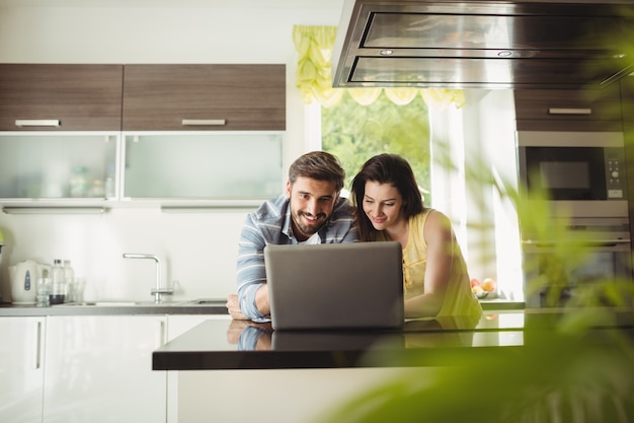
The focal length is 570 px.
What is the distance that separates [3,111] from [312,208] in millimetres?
2337

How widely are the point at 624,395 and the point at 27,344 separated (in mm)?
3341

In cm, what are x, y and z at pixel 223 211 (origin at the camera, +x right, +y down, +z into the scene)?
(-61, 0, 375)

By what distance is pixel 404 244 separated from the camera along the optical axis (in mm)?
2281

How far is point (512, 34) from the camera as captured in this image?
1.77m

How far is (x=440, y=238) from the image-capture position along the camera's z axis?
2051 mm

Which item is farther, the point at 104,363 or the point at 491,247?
the point at 104,363

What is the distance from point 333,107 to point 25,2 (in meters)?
2.15

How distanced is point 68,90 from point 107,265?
43.8 inches

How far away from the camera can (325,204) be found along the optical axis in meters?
2.24

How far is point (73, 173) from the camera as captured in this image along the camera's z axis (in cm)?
346

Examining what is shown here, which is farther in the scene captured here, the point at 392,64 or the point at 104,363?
the point at 104,363

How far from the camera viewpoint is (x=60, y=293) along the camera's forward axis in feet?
11.3

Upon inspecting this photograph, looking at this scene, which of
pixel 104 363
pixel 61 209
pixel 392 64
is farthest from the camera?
pixel 61 209

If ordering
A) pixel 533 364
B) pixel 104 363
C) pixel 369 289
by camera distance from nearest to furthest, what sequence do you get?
1. pixel 533 364
2. pixel 369 289
3. pixel 104 363

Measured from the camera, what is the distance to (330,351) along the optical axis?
1141 mm

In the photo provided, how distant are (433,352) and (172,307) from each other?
118 inches

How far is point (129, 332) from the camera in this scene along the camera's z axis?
10.0ft

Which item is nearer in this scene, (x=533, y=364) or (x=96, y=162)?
(x=533, y=364)

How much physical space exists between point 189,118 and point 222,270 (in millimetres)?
999

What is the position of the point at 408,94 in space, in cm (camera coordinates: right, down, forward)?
(61, -77, 381)

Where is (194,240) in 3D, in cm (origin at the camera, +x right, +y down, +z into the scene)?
(-80, 19, 376)

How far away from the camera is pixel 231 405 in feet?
4.35
